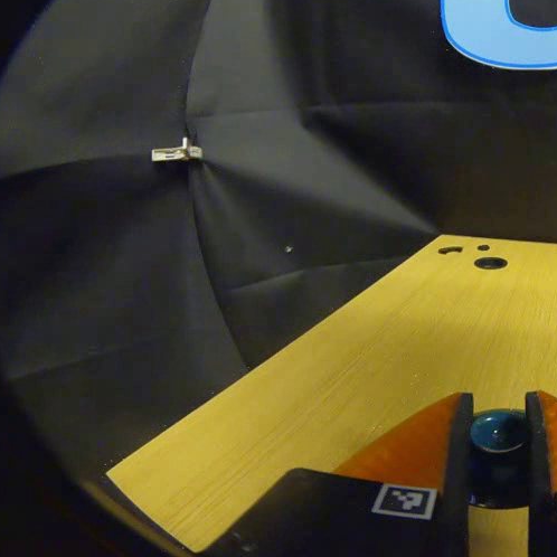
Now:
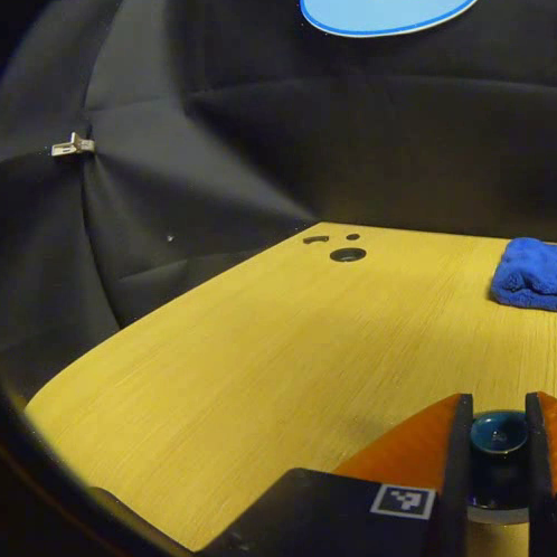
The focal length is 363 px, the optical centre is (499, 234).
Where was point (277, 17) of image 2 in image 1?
[409, 38]
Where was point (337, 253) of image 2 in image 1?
[479, 261]
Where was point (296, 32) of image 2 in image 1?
[437, 57]
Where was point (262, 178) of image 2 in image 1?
[389, 191]
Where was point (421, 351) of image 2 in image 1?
out of view
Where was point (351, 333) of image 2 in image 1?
[541, 325]
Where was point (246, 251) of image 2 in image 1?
[366, 259]
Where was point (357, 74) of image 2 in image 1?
[500, 101]
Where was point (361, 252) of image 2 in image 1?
[501, 260]
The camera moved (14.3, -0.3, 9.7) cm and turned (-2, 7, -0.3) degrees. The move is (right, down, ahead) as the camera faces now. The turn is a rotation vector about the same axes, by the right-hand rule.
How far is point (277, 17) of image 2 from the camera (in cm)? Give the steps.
Same point in image 1: (409, 38)
Lens distortion: too large to triangulate
Estimated depth ~ 39.4 cm
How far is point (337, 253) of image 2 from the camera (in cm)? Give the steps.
Same point in image 1: (479, 261)
Lens distortion: too large to triangulate
Estimated depth ~ 53.2 cm
